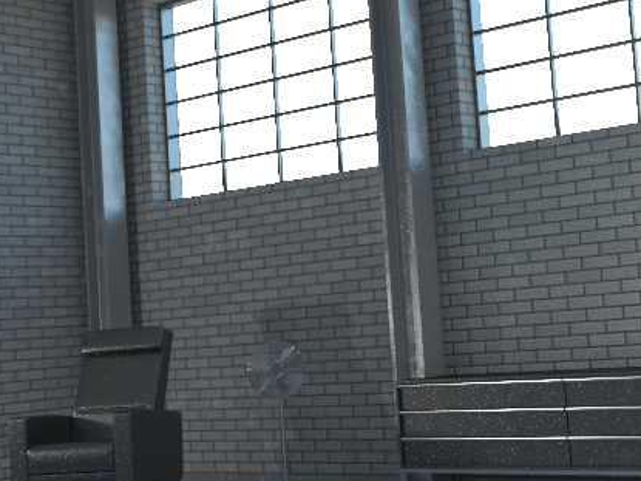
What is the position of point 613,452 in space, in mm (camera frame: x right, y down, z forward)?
(1487, 1072, 6897)

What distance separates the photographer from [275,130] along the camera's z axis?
31.1 ft

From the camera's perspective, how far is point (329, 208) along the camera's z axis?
890 cm

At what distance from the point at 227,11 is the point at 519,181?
116 inches

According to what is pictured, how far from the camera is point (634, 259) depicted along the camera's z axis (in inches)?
291

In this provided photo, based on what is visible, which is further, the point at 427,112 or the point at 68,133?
the point at 68,133

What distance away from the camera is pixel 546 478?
25.5 feet

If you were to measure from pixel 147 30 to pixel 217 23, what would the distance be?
1.97 ft

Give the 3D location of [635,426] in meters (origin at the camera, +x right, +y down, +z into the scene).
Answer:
(1.58, 0.93, 6.81)

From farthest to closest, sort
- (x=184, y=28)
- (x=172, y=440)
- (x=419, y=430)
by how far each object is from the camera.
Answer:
(x=184, y=28), (x=172, y=440), (x=419, y=430)

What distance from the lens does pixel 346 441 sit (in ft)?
28.8

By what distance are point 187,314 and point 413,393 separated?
8.27 ft

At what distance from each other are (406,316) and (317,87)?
1901mm

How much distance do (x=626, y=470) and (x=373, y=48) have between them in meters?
2.99

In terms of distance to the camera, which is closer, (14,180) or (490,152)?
(490,152)

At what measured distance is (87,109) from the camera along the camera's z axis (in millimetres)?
10179

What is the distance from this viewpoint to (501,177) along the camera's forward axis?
8.00m

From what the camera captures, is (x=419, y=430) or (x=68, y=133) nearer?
(x=419, y=430)

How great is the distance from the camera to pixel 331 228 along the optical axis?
29.2 ft

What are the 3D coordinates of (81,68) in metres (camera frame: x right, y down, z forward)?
(-1.75, -1.26, 10.17)

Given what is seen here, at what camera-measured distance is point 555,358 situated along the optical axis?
7.74 m

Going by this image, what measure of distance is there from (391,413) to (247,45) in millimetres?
2872

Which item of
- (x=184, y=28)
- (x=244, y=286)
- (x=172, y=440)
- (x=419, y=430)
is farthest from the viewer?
(x=184, y=28)
